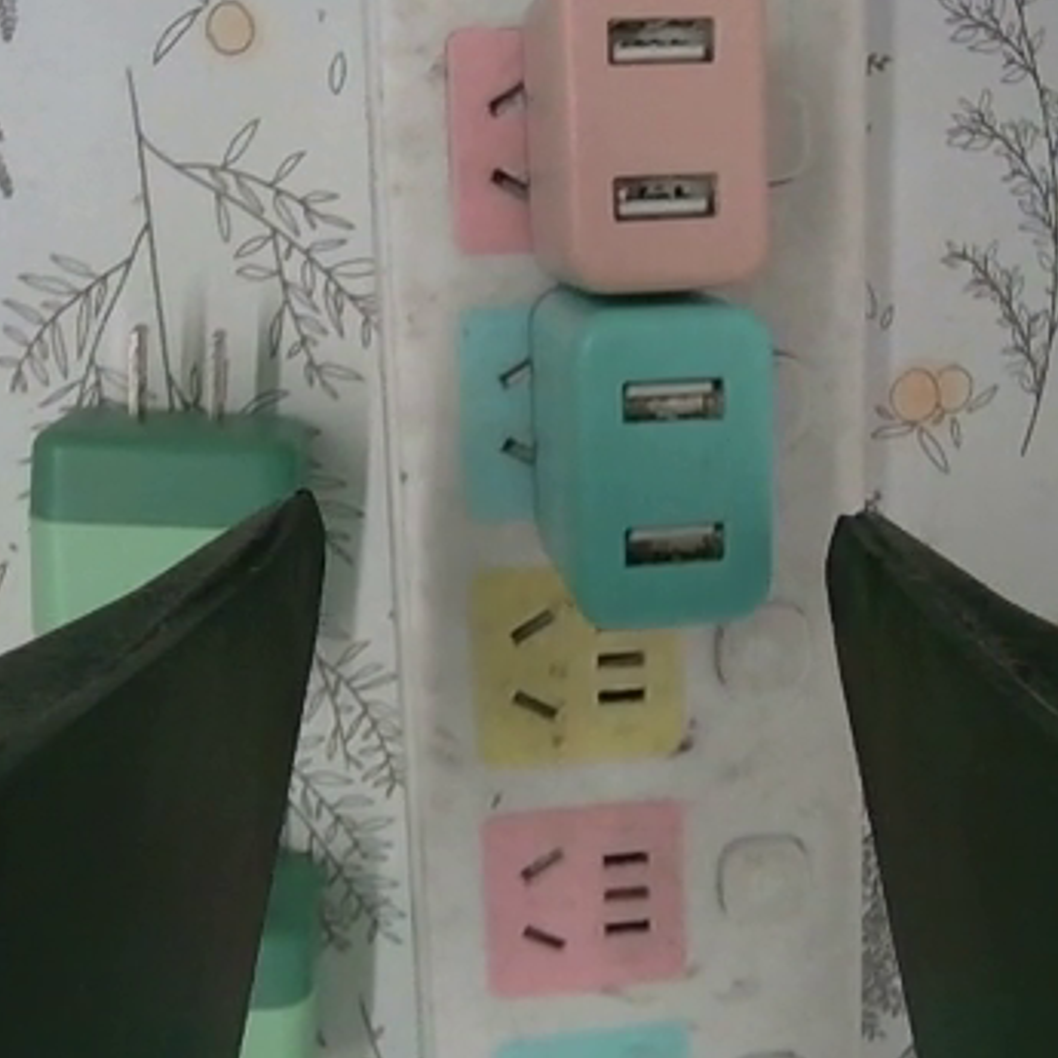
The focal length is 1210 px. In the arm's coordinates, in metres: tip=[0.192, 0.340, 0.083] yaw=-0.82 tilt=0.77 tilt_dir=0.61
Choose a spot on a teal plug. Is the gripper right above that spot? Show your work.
Teal plug: pixel (654, 384)
Where the gripper would land: (574, 533)
Gap right in the picture ≈ 0.009 m
Gap up in the picture ≈ 0.019 m
Picture right, in the arm's axes = (cos(yaw), sin(yaw)) = (cos(-0.82), sin(-0.82)) = (0.682, -0.731)
Picture up, in the arm's axes = (-sin(yaw), cos(yaw)) = (0.731, 0.682)
Move = gap right · picture right + gap up · picture up = 0.009 · (0.682, -0.731) + 0.019 · (0.731, 0.682) = (0.020, 0.006) m
New position = tip + move = (0.192, 0.340) + (0.020, 0.006) = (0.212, 0.346) m
Distance to move = √(0.020² + 0.006²) = 0.021 m
Lined up (within 0.02 m)? 0.021 ≥ 0.02, so no
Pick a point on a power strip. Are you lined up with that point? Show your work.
Power strip: pixel (667, 768)
Where the gripper would land: (574, 533)
Gap right in the picture ≈ 0.021 m
Gap up in the picture ≈ -0.051 m
Picture right, in the arm's axes = (cos(yaw), sin(yaw)) = (cos(-0.82), sin(-0.82)) = (0.682, -0.731)
Picture up, in the arm's axes = (-sin(yaw), cos(yaw)) = (0.731, 0.682)
Move = gap right · picture right + gap up · picture up = 0.021 · (0.682, -0.731) + (-0.051) · (0.731, 0.682) = (-0.023, -0.050) m
New position = tip + move = (0.192, 0.340) + (-0.023, -0.050) = (0.169, 0.290) m
Distance to move = √((-0.023)² + (-0.050)²) = 0.055 m
Lined up (within 0.02 m)? 0.055 ≥ 0.02, so no
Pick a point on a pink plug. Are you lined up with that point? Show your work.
Pink plug: pixel (639, 38)
Where the gripper would land: (574, 533)
Gap right in the picture ≈ 0.006 m
Gap up in the picture ≈ 0.060 m
Picture right, in the arm's axes = (cos(yaw), sin(yaw)) = (cos(-0.82), sin(-0.82)) = (0.682, -0.731)
Picture up, in the arm's axes = (-sin(yaw), cos(yaw)) = (0.731, 0.682)
Move = gap right · picture right + gap up · picture up = 0.006 · (0.682, -0.731) + 0.060 · (0.731, 0.682) = (0.048, 0.037) m
New position = tip + move = (0.192, 0.340) + (0.048, 0.037) = (0.240, 0.377) m
Distance to move = √(0.048² + 0.037²) = 0.061 m
Lined up (within 0.02 m)? 0.061 ≥ 0.02, so no
